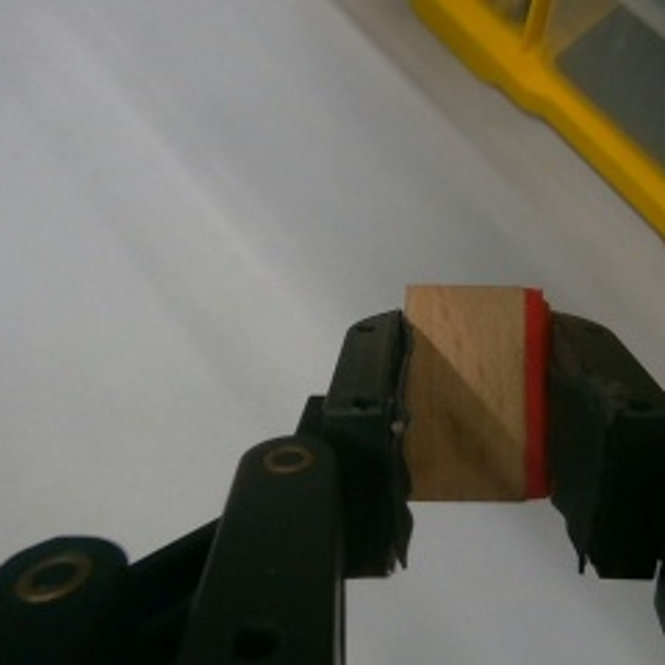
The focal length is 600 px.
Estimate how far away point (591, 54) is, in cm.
22.1
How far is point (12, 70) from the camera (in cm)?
28.0
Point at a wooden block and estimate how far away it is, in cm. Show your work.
Pixel: (475, 436)
Opposite edges: (476, 286), (476, 500)
Size in the image = 500 - 286 = 214 px
Actual size ~ 3.3 cm
Depth = focal length * actual size / size in the image = 600 * 3.3 / 214 = 9.3 cm
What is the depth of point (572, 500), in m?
0.084
